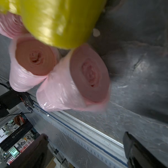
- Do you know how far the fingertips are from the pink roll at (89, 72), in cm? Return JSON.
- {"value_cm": 6.1}
